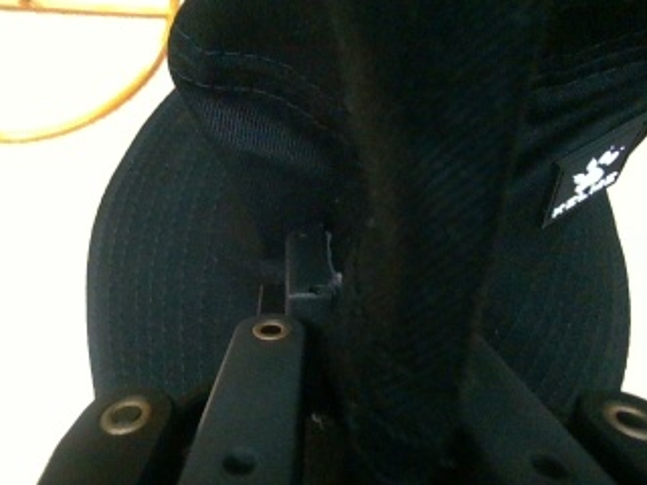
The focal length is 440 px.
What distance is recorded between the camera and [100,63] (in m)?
0.221

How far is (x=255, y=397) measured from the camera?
0.199 ft

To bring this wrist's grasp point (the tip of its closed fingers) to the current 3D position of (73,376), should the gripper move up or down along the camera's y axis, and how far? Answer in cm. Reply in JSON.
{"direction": "down", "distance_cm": 5.0}

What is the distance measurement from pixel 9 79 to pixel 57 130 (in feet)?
0.133

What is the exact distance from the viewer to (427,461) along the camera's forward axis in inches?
2.55

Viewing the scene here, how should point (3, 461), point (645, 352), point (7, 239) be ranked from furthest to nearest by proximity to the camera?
point (645, 352) > point (7, 239) > point (3, 461)

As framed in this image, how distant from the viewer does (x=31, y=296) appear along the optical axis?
7.34 inches

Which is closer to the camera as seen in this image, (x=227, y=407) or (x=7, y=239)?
(x=227, y=407)

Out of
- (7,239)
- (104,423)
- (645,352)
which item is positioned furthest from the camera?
(645,352)

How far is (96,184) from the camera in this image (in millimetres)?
204

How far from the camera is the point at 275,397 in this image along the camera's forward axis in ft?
0.200

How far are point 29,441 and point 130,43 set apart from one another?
0.652 feet

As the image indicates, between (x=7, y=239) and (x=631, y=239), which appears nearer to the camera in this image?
(x=7, y=239)

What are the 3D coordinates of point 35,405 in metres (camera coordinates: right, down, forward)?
(-0.123, 0.069, 0.175)

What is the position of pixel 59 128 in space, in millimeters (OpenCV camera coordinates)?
(-132, -57, 209)

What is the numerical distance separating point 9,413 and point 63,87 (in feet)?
0.518

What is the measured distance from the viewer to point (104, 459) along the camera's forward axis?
5.0 cm

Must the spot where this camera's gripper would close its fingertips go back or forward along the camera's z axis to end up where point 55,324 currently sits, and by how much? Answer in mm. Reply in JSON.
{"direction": "forward", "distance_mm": 72}

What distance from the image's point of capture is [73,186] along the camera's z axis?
20.2 cm

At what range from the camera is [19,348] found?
0.180 metres

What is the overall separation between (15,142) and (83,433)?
0.680 ft

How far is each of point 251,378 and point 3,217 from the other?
0.194 metres

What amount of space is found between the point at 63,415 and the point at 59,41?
18.9 centimetres

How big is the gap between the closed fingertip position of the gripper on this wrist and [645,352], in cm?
18.9

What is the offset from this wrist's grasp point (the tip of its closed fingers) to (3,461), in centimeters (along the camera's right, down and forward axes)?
(-13.1, 8.2, 5.6)

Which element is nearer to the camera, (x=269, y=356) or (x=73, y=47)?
(x=269, y=356)

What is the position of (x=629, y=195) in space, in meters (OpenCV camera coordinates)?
(0.157, -0.024, 0.239)
